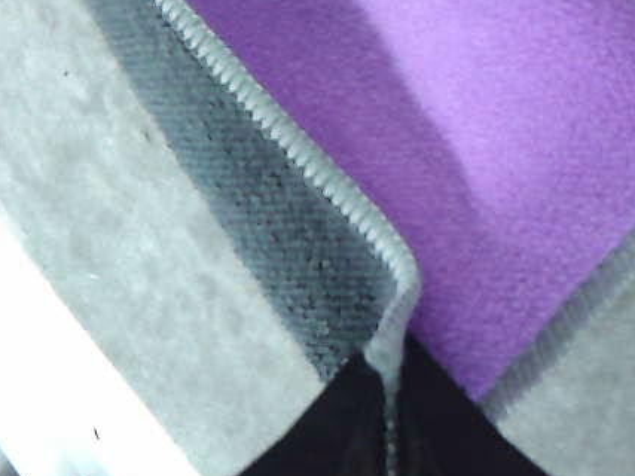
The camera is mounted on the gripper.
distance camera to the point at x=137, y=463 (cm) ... 37.5
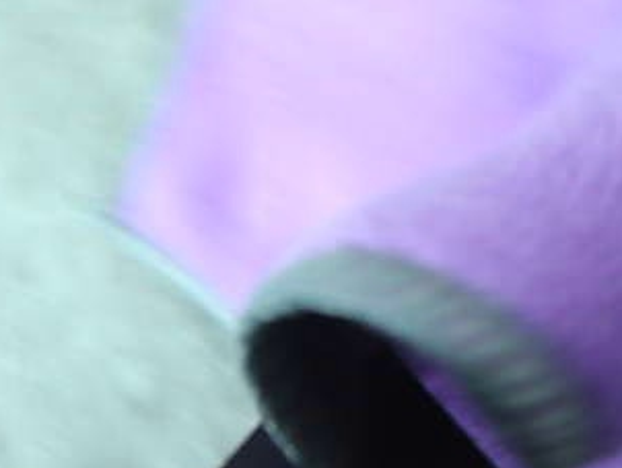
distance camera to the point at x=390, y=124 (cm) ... 17.2
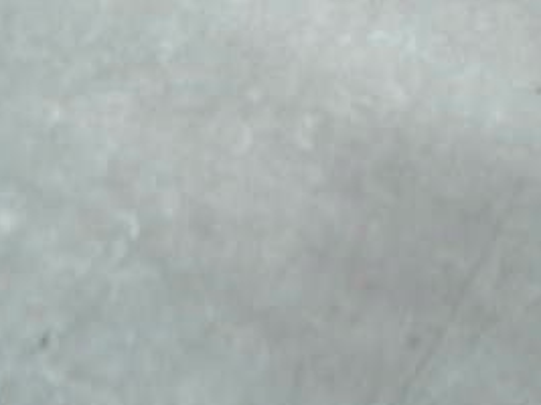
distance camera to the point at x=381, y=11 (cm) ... 42.4
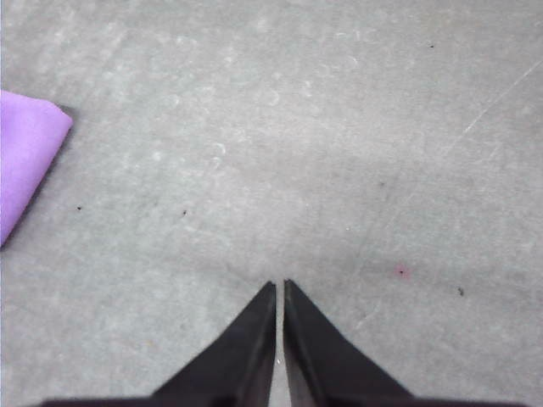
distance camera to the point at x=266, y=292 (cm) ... 11.5
